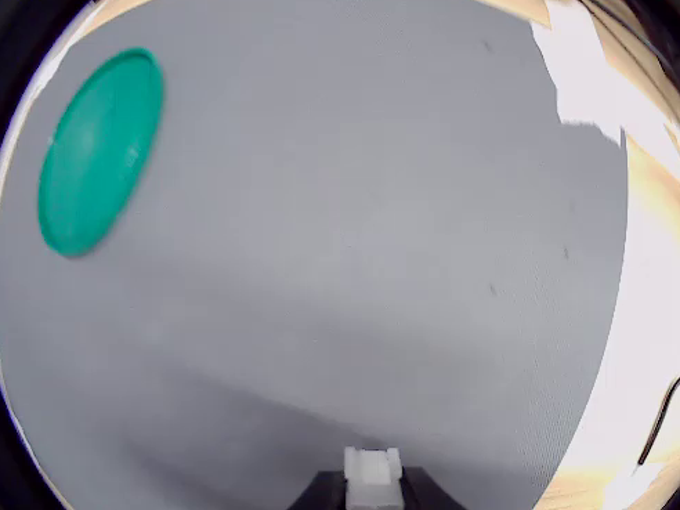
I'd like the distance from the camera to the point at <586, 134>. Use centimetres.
9.6 centimetres.
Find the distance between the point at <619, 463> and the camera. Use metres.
0.086 metres.
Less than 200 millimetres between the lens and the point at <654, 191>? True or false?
True.
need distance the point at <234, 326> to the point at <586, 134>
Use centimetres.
12.4 centimetres.
